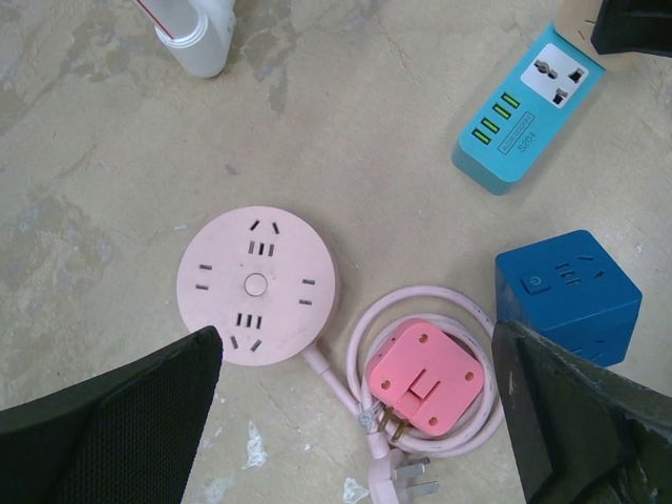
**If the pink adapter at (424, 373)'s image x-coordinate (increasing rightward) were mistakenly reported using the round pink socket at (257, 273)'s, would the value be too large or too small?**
Too small

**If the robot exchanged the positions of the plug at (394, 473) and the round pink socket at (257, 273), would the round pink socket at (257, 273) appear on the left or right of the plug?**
Right

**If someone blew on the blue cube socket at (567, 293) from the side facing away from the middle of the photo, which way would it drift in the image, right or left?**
Left

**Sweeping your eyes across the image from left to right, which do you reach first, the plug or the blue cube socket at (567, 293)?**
The plug

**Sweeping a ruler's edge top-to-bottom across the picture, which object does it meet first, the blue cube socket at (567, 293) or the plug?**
The blue cube socket

